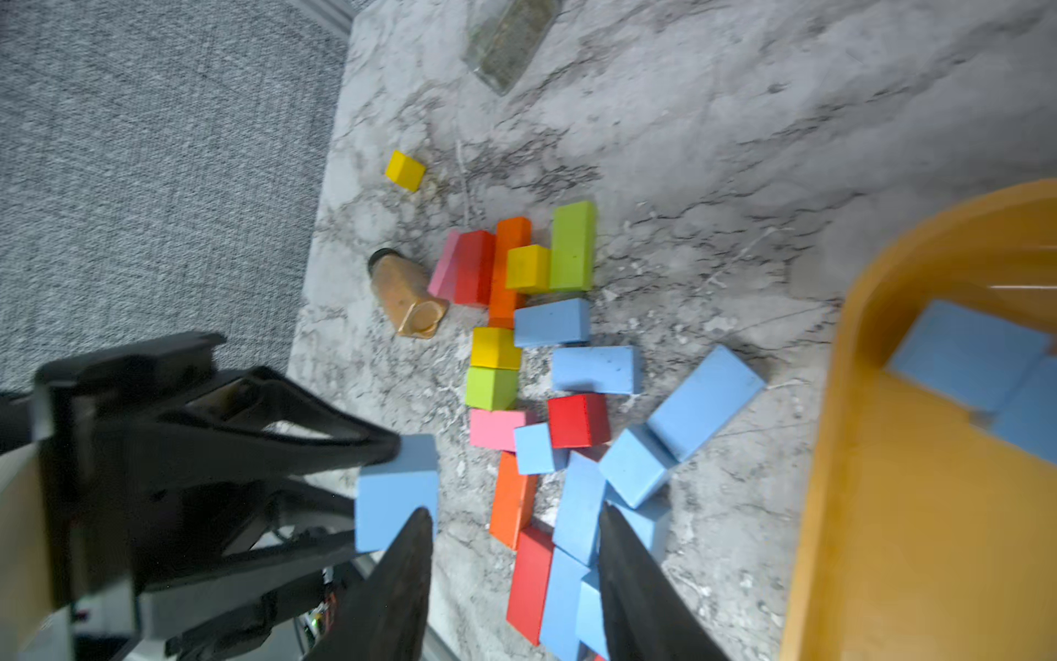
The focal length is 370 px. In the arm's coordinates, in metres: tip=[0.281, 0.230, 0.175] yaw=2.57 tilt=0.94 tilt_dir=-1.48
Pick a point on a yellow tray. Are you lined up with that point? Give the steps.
Yellow tray: at (926, 570)
Going straight down, the gripper lands at: (696, 467)
Gap right in the image ≈ 0.086 m
Gap up in the image ≈ -0.029 m
Image right, in the arm's axes = (cos(yaw), sin(yaw)) = (cos(2.57), sin(2.57)) = (-0.841, 0.541)
Image up, in the arm's axes = (-sin(yaw), cos(yaw)) = (-0.541, -0.841)
Move = gap right × image right + gap up × image up = 0.086 × (-0.841, 0.541) + (-0.029) × (-0.541, -0.841) = (-0.057, 0.071) m
New position = tip + move = (0.281, 0.230) + (-0.057, 0.071) = (0.224, 0.301) m
Distance to move = √((-0.057)² + 0.071²) = 0.091 m
Lined up (within 0.02 m)? 0.091 ≥ 0.02, so no
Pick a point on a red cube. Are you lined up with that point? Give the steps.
Red cube: at (578, 414)
Going straight down, the gripper lands at: (696, 467)
Gap right in the image ≈ -0.061 m
Gap up in the image ≈ 0.028 m
Image right, in the arm's axes = (cos(yaw), sin(yaw)) = (cos(2.57), sin(2.57)) = (-0.841, 0.541)
Image up, in the arm's axes = (-sin(yaw), cos(yaw)) = (-0.541, -0.841)
Move = gap right × image right + gap up × image up = -0.061 × (-0.841, 0.541) + 0.028 × (-0.541, -0.841) = (0.036, -0.057) m
New position = tip + move = (0.281, 0.230) + (0.036, -0.057) = (0.317, 0.173) m
Distance to move = √(0.036² + (-0.057)²) = 0.067 m
Lined up (within 0.02 m)? 0.067 ≥ 0.02, so no
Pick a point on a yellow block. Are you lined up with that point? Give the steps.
Yellow block: at (530, 258)
Going straight down, the gripper lands at: (696, 467)
Gap right in the image ≈ -0.096 m
Gap up in the image ≈ 0.136 m
Image right, in the arm's axes = (cos(yaw), sin(yaw)) = (cos(2.57), sin(2.57)) = (-0.841, 0.541)
Image up, in the arm's axes = (-sin(yaw), cos(yaw)) = (-0.541, -0.841)
Move = gap right × image right + gap up × image up = -0.096 × (-0.841, 0.541) + 0.136 × (-0.541, -0.841) = (0.007, -0.166) m
New position = tip + move = (0.281, 0.230) + (0.007, -0.166) = (0.288, 0.064) m
Distance to move = √(0.007² + (-0.166)²) = 0.166 m
Lined up (within 0.02 m)? 0.166 ≥ 0.02, so no
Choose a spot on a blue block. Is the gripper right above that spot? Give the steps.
Blue block: at (721, 386)
Going straight down, the gripper lands at: (696, 467)
Gap right in the image ≈ 0.021 m
Gap up in the image ≈ 0.042 m
Image right, in the arm's axes = (cos(yaw), sin(yaw)) = (cos(2.57), sin(2.57)) = (-0.841, 0.541)
Image up, in the arm's axes = (-sin(yaw), cos(yaw)) = (-0.541, -0.841)
Move = gap right × image right + gap up × image up = 0.021 × (-0.841, 0.541) + 0.042 × (-0.541, -0.841) = (-0.040, -0.024) m
New position = tip + move = (0.281, 0.230) + (-0.040, -0.024) = (0.241, 0.206) m
Distance to move = √((-0.040)² + (-0.024)²) = 0.047 m
Lined up (within 0.02 m)? 0.047 ≥ 0.02, so no
